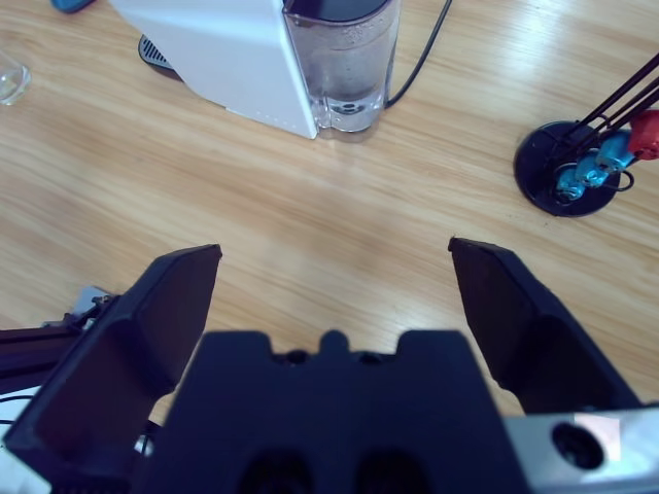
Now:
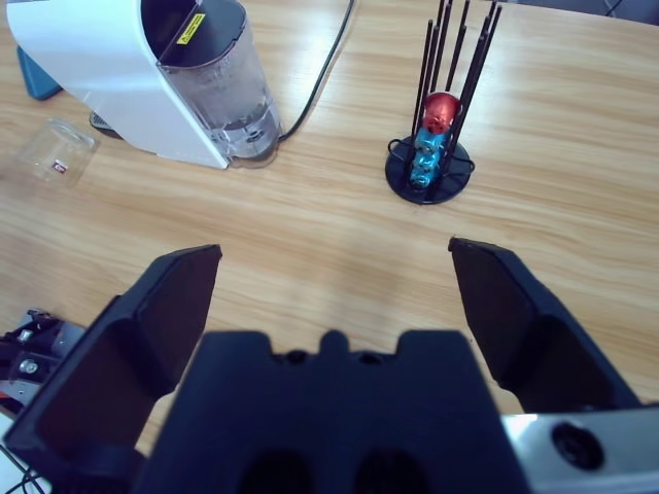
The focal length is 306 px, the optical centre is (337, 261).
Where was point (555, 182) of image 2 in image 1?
out of view
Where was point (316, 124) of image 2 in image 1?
[433, 89]
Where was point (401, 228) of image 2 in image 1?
[525, 242]
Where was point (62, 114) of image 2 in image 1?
[96, 36]
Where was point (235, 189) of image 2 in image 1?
[324, 167]
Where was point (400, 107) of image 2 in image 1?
[538, 79]
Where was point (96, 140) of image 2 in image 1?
[147, 79]
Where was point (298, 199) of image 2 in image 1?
[402, 189]
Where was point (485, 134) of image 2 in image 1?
hidden
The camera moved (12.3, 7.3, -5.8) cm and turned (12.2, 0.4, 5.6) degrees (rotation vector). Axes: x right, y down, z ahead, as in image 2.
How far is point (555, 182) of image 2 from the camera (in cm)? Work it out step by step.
In image 1: out of view, so can't triangulate
Depth ≈ 38.9 cm
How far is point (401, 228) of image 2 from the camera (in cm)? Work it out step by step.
In image 1: (525, 242)
Lens distortion: small
Without the rotation = (525, 242) rotated by (-12.2, -0.4, -5.6) degrees = (523, 289)
Shift in x = 523 − 401 = 122 px
Pixels from centre = 523 − 337 = 186 px
Depth = (focal length × move right − pixels from centre × move ahead) / shift = (306 × 12.3 − 186 × (-5.8)) / 122 = (3763.8 − (-1078.8)) / 122 = 4842.6 / 122 = 39.7 cm
